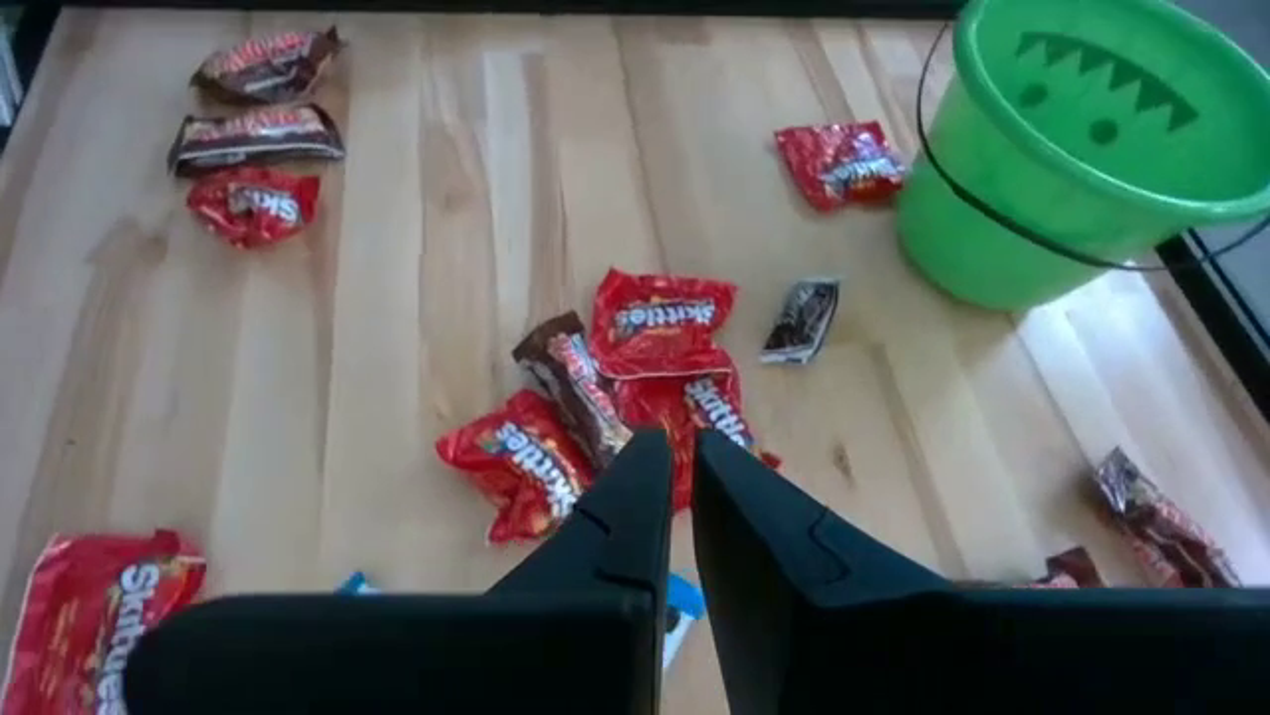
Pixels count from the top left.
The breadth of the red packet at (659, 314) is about 6 cm.
